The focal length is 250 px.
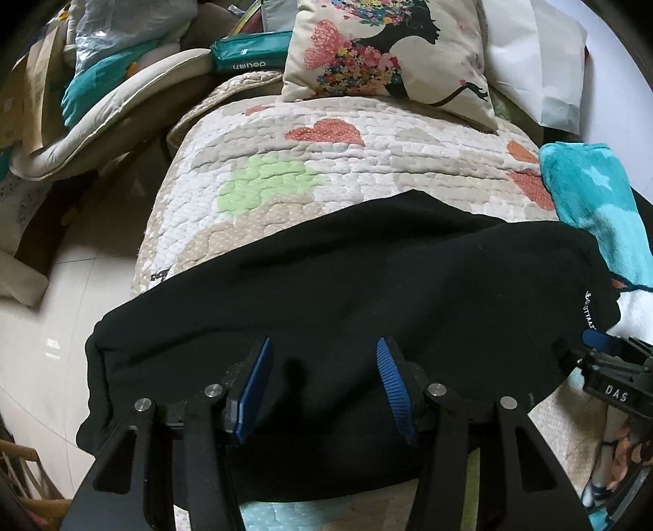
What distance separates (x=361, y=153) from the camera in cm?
25.0

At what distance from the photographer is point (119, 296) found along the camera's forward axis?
51.5 cm

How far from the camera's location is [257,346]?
0.345ft

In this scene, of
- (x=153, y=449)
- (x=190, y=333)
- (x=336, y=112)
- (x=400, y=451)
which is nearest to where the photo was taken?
(x=153, y=449)

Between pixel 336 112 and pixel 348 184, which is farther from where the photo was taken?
pixel 336 112

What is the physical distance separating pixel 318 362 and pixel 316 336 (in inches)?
0.65

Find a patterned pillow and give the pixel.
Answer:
(392, 53)

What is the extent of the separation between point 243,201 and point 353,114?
0.21m

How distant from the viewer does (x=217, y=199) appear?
212 millimetres

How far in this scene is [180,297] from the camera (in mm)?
145

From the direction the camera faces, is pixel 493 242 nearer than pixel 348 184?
Yes

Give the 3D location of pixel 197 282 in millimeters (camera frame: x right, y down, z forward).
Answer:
(-84, 5, 150)

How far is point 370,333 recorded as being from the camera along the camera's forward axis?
14.6 centimetres

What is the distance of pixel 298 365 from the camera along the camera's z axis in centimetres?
13.7

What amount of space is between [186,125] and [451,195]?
1.357 ft

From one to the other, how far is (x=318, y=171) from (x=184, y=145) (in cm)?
21.7

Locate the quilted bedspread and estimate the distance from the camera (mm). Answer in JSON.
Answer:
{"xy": [367, 163], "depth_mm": 248}

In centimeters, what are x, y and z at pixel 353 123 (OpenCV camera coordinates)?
(3.6, -20.1, 28.8)

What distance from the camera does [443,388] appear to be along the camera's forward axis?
74 mm
